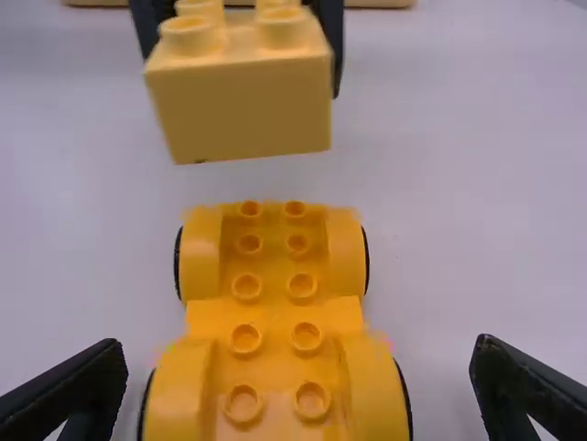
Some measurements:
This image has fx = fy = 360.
In the wrist cam view, is the pale yellow block at 243,107 up or down from where the gripper points, and by how much? Answer in mm. A rough figure will do.
63 up
On which side, left or right, of the fingers is the pale yellow block at 243,107?
left
How far away from the viewer does the pale yellow block at 243,107 sit? Answer in mm. A rough figure will do.
67
